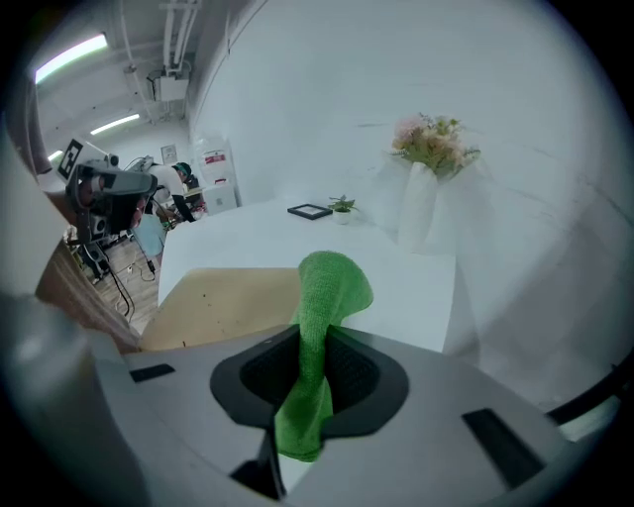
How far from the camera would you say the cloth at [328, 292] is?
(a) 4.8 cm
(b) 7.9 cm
b
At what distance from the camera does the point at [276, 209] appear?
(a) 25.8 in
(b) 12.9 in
a
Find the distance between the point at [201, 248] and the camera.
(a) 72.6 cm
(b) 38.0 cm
b
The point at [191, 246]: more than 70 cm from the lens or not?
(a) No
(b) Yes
a
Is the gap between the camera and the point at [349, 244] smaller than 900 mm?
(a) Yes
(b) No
a
